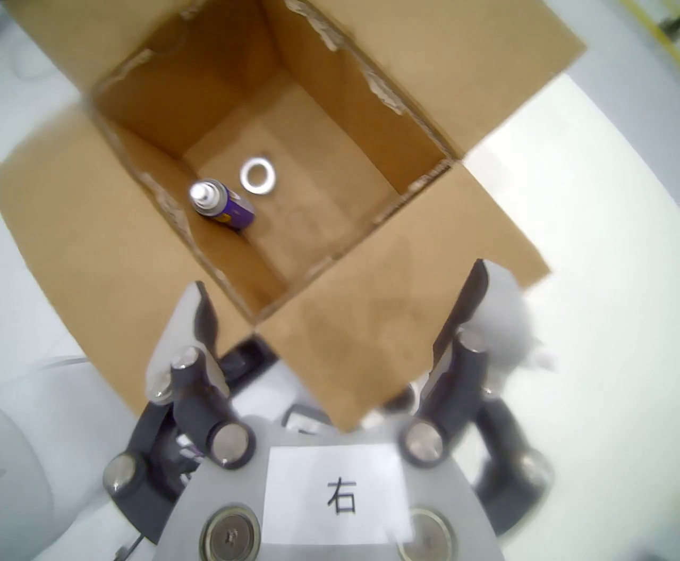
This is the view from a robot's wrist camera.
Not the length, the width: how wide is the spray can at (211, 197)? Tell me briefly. 1.5 inches wide.
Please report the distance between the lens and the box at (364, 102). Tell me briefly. It's about 10.4 inches away.
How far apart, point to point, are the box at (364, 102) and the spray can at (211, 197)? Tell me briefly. 7.8 inches or so.
